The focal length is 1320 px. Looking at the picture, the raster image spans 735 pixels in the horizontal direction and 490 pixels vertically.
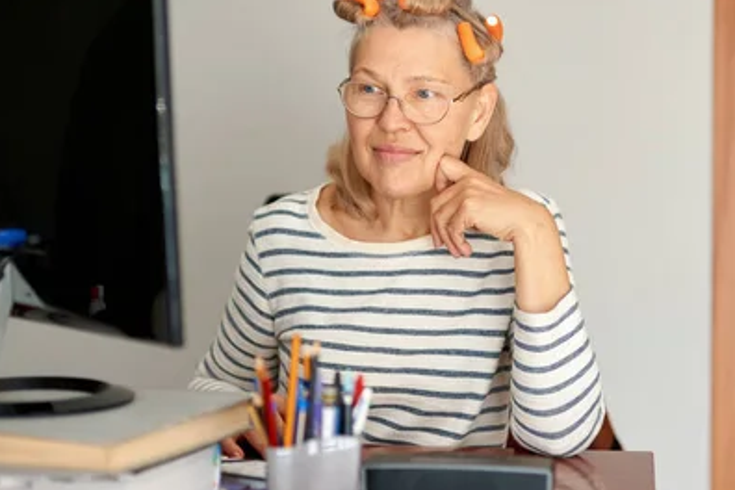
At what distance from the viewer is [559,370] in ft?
4.62

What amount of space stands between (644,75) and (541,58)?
0.19m

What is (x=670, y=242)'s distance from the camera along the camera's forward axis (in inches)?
90.7

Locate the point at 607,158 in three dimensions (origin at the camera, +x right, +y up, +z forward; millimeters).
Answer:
(425, 153, 2325)

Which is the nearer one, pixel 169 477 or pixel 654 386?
pixel 169 477

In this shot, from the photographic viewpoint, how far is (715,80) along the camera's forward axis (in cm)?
227

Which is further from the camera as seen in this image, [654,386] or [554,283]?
[654,386]

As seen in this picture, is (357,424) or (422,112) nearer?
(357,424)

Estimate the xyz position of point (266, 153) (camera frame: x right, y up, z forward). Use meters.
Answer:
(-0.19, 0.17, 2.48)

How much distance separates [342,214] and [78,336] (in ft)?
3.30

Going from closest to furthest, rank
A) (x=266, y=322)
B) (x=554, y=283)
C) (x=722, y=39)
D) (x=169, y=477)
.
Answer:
(x=169, y=477) < (x=554, y=283) < (x=266, y=322) < (x=722, y=39)

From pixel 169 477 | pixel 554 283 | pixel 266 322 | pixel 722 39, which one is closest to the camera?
pixel 169 477

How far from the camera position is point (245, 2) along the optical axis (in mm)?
2454

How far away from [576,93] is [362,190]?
77cm

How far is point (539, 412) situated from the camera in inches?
55.2

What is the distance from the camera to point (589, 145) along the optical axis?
7.64ft

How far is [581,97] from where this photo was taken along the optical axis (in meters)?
2.33

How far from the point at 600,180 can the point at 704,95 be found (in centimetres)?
23

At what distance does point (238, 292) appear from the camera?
1.75 meters

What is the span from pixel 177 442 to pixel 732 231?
1.43 m

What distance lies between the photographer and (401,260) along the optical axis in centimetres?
165

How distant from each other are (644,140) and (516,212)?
37.1 inches

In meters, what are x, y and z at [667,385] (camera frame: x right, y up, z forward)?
(0.53, -0.25, 2.32)
